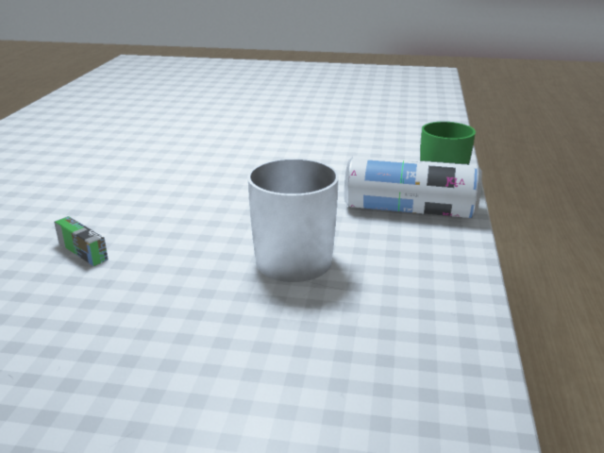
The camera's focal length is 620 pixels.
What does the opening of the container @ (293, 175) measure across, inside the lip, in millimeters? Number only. 72
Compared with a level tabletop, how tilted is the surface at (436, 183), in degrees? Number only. 55
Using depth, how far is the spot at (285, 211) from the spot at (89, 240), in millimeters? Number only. 182
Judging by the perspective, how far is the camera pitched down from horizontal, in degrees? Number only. 28
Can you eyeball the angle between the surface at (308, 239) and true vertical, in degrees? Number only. 3
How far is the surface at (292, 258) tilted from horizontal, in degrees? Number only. 86
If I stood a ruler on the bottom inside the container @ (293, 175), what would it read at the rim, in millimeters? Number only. 81
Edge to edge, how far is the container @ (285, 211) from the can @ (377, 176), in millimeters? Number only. 68
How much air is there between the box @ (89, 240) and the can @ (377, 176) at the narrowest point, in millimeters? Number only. 237
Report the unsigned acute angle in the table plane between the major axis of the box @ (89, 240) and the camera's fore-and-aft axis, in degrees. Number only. 48
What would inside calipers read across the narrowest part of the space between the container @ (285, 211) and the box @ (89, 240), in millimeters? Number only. 131
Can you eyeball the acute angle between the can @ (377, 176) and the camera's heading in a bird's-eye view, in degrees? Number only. 78
